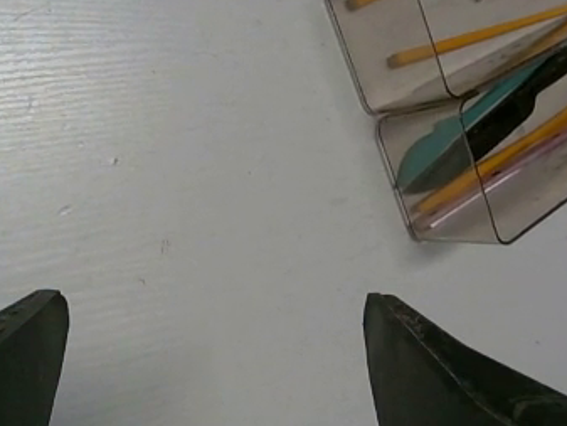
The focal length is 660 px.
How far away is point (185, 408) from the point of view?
308mm

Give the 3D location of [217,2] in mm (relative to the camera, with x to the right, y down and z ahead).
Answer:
(-32, -102, 322)

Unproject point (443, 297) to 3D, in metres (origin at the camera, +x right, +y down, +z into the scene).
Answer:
(0.095, 0.051, 0.401)

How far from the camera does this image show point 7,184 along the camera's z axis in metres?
0.266

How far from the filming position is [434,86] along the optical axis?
0.324m

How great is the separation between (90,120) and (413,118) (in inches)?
6.42

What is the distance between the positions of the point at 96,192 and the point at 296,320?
12.4cm

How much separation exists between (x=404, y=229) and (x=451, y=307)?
0.198ft

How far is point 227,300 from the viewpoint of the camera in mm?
321

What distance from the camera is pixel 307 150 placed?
349mm

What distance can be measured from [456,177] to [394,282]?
0.074m

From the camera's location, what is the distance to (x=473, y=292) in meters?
0.415

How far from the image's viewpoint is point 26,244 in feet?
0.885

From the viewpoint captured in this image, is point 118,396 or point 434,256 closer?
point 118,396

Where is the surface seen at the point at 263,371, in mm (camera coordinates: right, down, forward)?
(-10, 80, 331)

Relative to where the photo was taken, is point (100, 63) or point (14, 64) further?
point (100, 63)

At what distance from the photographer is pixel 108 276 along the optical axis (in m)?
0.289

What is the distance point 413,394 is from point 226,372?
220 millimetres

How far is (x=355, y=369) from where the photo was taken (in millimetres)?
364

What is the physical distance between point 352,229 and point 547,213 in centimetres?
10.2

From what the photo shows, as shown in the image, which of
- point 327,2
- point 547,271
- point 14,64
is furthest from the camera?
point 547,271

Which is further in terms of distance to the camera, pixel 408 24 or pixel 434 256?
pixel 434 256

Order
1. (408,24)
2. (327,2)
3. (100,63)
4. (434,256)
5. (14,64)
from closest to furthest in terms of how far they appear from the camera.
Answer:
(14,64) < (100,63) < (408,24) < (327,2) < (434,256)
